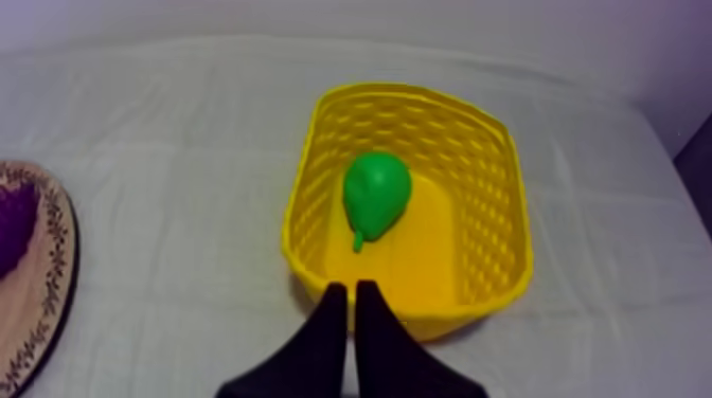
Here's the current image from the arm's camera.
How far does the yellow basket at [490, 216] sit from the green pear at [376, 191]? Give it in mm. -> 104
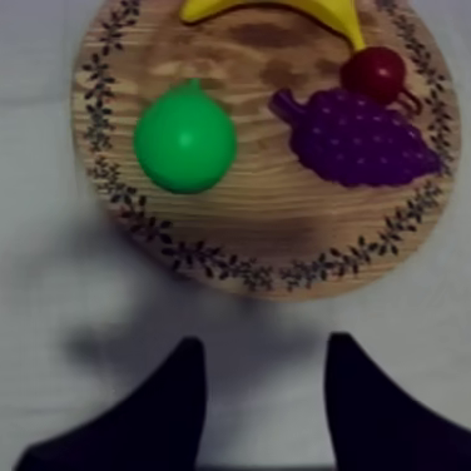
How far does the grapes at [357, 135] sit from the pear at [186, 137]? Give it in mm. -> 111
